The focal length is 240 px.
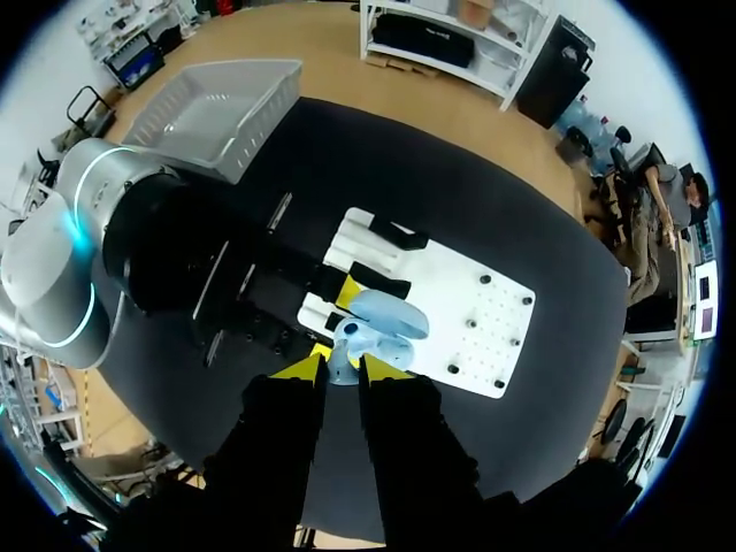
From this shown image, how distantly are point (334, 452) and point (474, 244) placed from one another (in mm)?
336

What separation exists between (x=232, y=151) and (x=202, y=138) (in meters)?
0.179

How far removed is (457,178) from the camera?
322 millimetres

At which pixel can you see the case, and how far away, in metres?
(386, 326), 0.131 metres

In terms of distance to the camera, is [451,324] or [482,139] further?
[482,139]

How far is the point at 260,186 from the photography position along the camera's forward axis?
0.321 meters

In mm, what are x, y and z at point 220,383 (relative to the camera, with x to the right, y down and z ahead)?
(-177, 155, 267)

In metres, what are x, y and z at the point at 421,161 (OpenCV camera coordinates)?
(0.103, -0.160, 0.328)

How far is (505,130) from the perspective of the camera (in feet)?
4.016

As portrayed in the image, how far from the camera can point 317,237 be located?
305mm

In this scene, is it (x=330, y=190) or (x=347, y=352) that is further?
(x=330, y=190)

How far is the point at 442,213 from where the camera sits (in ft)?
1.019

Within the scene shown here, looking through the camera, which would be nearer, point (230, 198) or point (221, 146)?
point (230, 198)

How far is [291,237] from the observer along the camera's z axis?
1.000 feet

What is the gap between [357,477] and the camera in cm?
24.1

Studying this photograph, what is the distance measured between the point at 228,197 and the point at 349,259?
0.675 ft

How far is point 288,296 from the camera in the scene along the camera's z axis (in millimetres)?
290

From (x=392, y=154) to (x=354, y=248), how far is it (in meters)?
0.160
